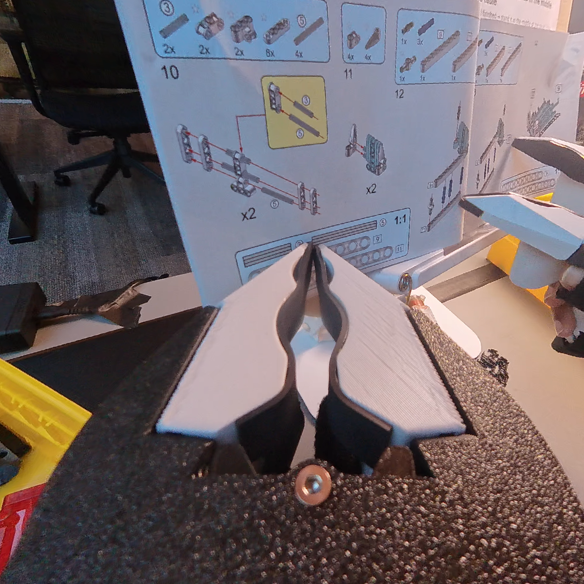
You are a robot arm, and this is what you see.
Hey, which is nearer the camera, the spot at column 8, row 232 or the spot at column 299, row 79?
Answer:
the spot at column 299, row 79
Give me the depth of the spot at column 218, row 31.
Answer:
~10.6 cm
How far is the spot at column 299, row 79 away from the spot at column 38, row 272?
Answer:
~158.2 cm
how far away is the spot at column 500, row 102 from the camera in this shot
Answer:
~20.2 cm
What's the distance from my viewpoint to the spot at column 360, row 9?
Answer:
~12.6 cm
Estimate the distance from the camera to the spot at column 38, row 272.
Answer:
~135.7 cm
